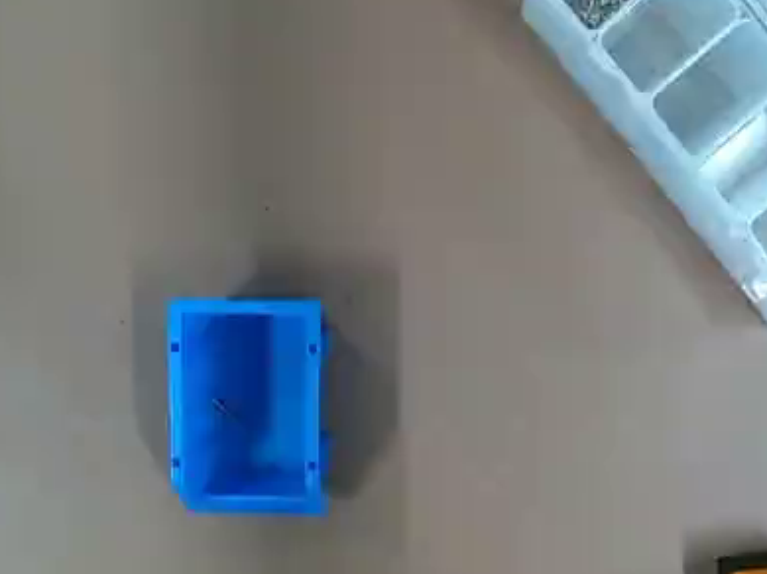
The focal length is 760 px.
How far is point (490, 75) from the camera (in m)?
0.610
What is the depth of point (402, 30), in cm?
60.7
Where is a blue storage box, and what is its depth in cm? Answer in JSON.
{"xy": [242, 356], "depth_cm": 63.9}
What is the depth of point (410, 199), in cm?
62.2
